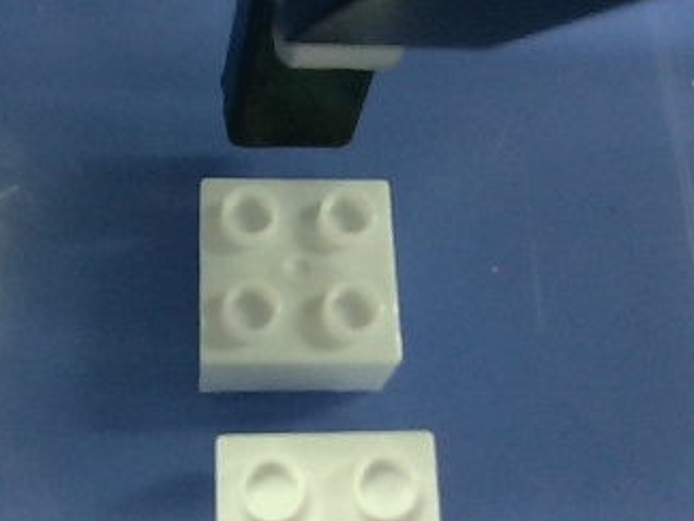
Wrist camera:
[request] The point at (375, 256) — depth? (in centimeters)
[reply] 16.2cm
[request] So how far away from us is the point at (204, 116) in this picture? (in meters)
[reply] 0.191m
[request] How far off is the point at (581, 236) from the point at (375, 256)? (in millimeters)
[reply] 50mm
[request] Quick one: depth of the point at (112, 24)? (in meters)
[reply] 0.196m
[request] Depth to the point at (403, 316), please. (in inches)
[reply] 7.2in
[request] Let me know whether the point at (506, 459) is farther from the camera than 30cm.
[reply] no
